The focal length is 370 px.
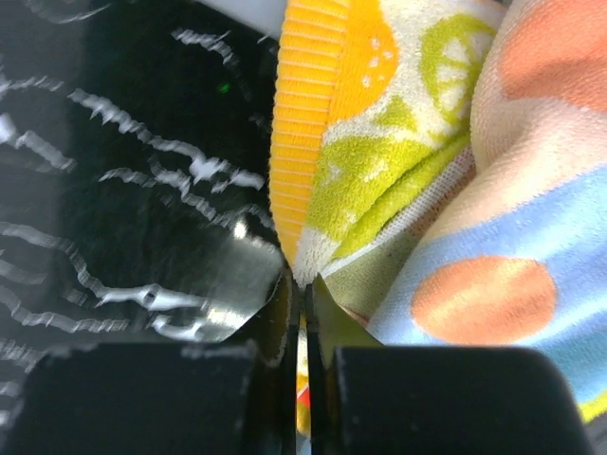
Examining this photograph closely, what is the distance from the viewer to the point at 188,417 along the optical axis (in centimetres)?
3.0

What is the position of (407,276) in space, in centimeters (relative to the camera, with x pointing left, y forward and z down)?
(-3.5, 13.0, 1.6)

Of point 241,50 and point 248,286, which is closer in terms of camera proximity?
point 241,50

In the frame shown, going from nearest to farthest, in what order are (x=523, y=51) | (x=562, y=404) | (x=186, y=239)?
(x=562, y=404)
(x=523, y=51)
(x=186, y=239)

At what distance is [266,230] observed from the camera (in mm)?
153

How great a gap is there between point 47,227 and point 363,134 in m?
0.131

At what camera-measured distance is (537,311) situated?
13.0 centimetres

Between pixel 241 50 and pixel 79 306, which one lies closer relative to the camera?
pixel 241 50

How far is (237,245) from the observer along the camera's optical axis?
0.156 metres

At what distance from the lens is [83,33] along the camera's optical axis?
0.117 m

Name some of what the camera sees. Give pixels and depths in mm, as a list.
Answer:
- pink towel [531, 190]: 114 mm
- yellow towel [379, 161]: 121 mm

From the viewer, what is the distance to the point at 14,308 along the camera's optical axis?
0.169m

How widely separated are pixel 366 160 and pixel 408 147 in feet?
0.048

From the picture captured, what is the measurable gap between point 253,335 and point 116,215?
0.095 metres

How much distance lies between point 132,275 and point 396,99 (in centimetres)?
12.9

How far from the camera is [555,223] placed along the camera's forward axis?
0.387 feet

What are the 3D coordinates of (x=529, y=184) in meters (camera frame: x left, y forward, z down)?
(-0.069, 0.114, -0.015)

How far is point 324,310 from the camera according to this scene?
0.330 feet
